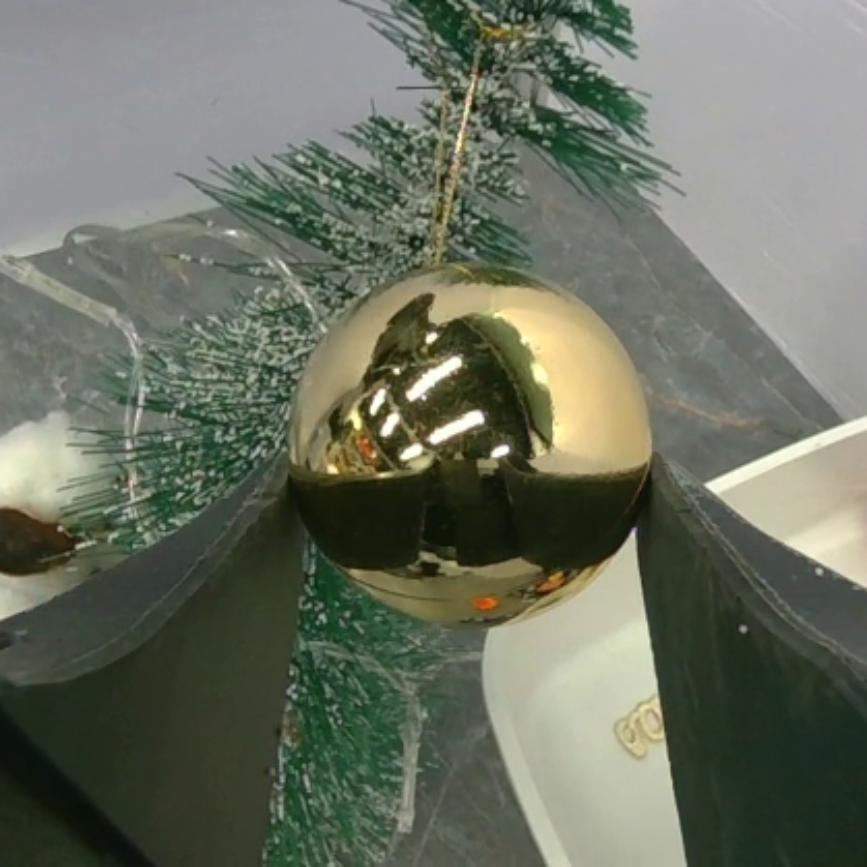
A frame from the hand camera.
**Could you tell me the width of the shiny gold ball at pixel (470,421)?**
Close to 5cm.

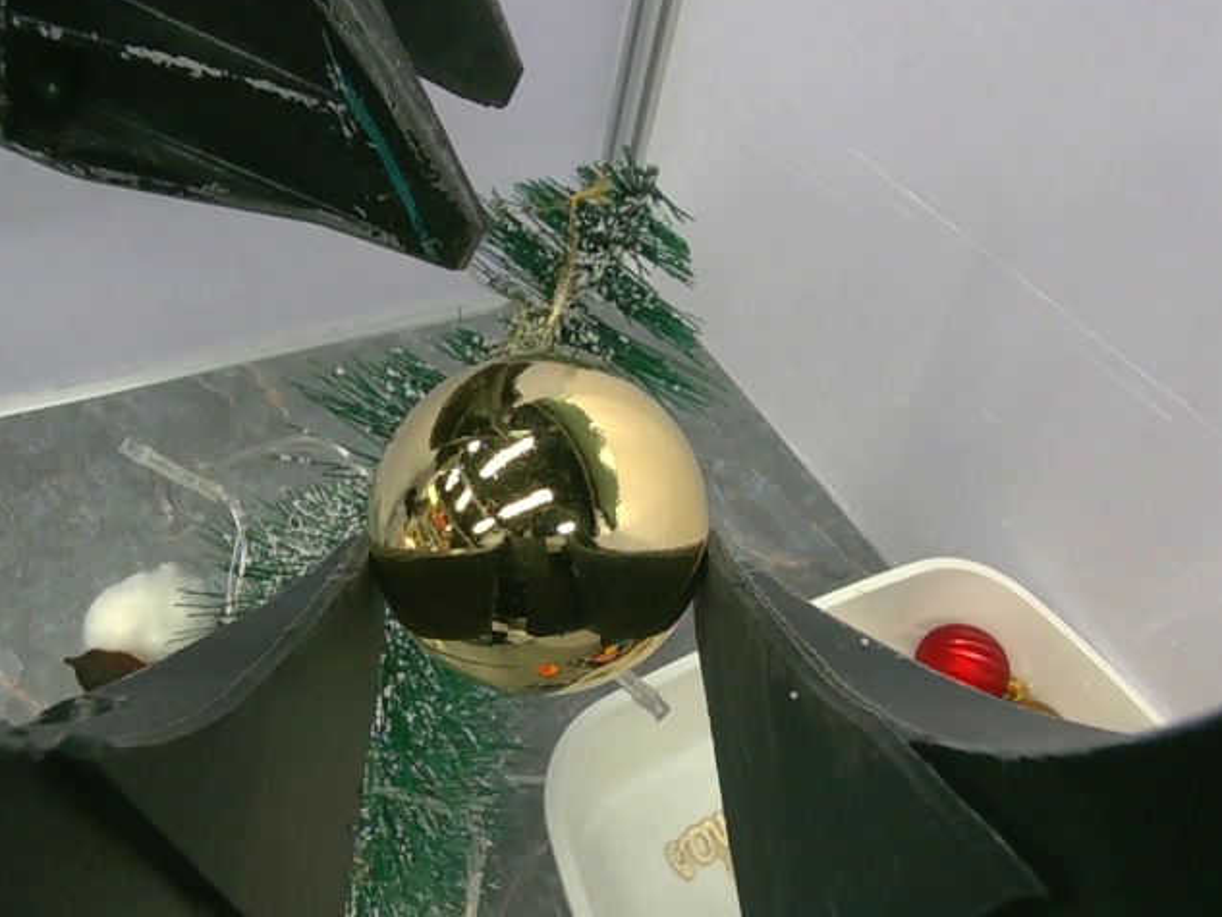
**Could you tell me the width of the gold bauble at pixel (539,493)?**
Close to 5cm.

